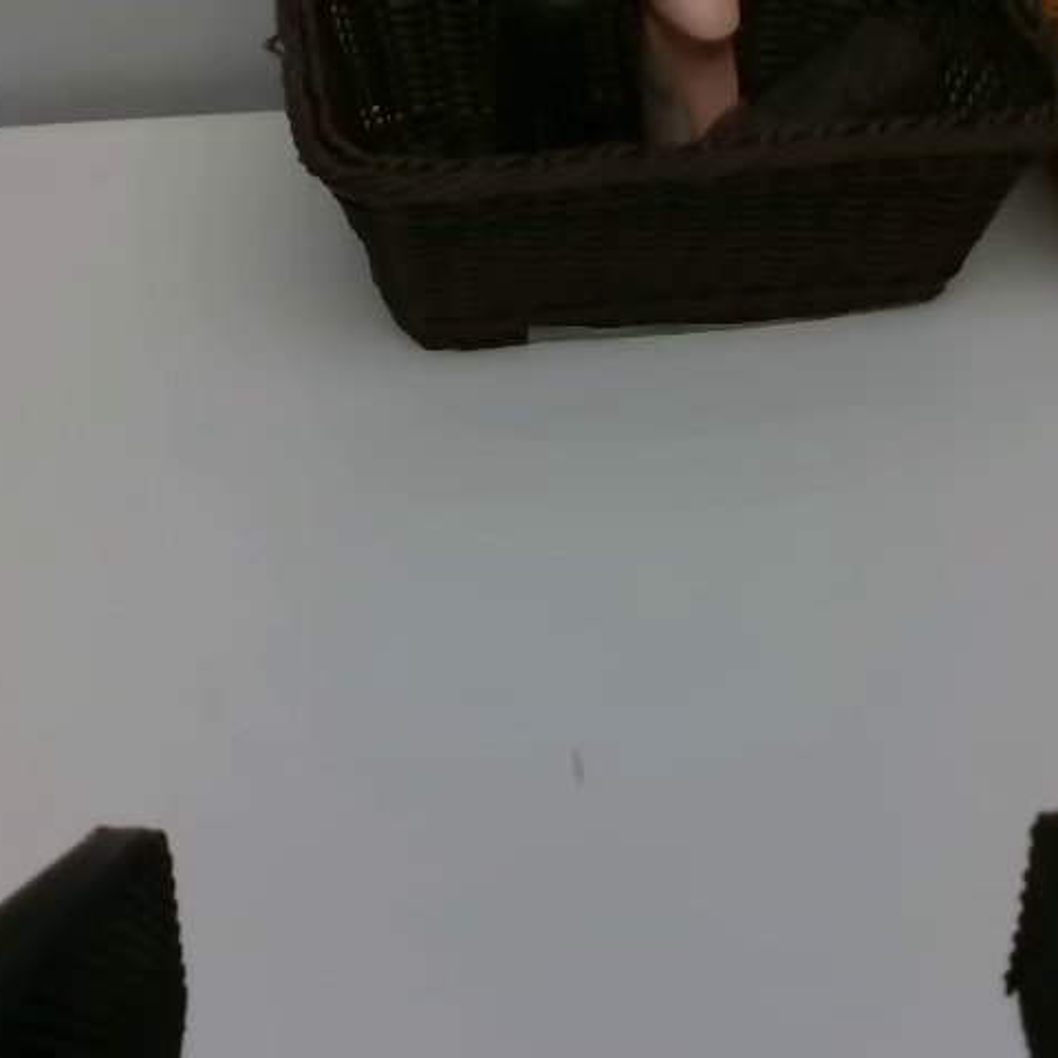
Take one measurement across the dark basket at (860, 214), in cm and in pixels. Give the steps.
Actual size ≈ 26.1 cm
Edge pixels: (314, 174), (1019, 174)
Size in the image = 1019 - 314 = 705 px
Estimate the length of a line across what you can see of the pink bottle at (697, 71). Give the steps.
Actual size ≈ 3.8 cm
Edge pixels: (644, 71), (735, 71)
Size in the image = 735 - 644 = 91 px
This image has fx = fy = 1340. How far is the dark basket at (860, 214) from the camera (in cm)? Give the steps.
Distance = focal length * actual size / size in the image = 1340 * 26.1 / 705 = 49.6 cm
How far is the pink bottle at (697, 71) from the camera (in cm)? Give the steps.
Distance = focal length * actual size / size in the image = 1340 * 3.8 / 91 = 56.0 cm
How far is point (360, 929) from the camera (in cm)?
39.0
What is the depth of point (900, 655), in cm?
45.7
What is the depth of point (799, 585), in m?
0.475
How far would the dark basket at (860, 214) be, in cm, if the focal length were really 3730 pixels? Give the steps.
Distance = focal length * actual size / size in the image = 3730 * 26.1 / 705 = 138.1 cm
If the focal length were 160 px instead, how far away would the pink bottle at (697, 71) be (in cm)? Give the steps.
Distance = focal length * actual size / size in the image = 160 * 3.8 / 91 = 6.7 cm
